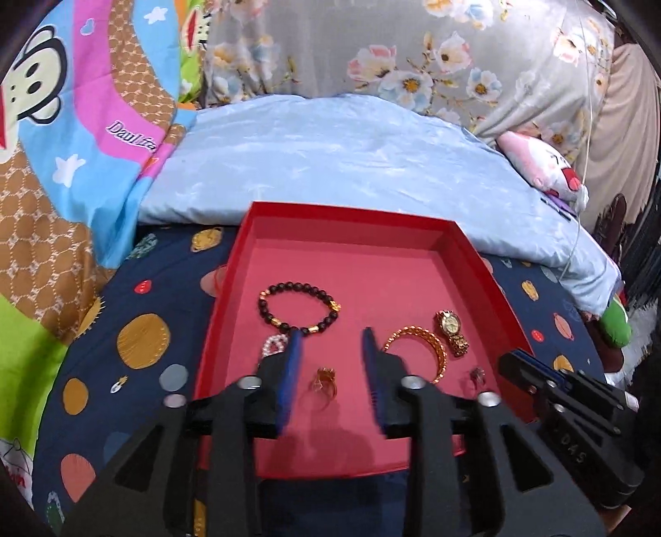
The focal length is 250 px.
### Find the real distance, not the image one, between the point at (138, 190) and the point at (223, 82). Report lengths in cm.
79.9 centimetres

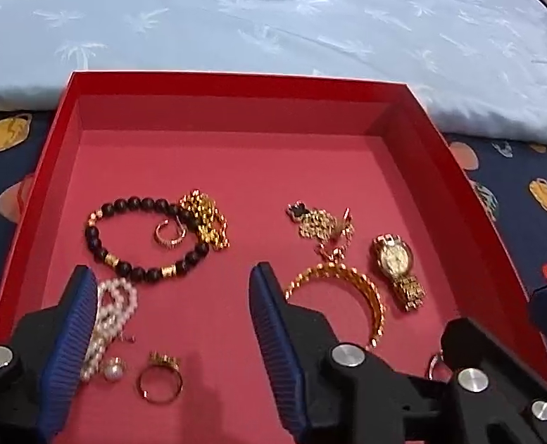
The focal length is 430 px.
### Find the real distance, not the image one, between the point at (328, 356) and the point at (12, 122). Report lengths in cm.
29.3 centimetres

